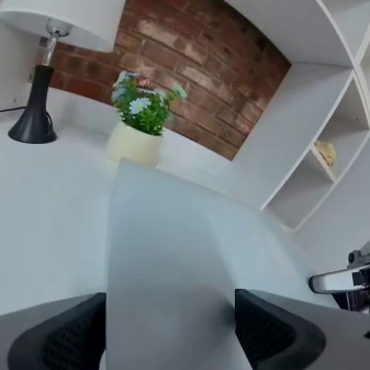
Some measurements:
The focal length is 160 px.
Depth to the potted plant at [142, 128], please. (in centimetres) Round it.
Maybe 31 cm.
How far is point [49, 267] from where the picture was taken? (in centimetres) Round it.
Close to 10 cm.
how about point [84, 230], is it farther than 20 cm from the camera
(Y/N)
N.
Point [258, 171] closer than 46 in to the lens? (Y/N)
Y.
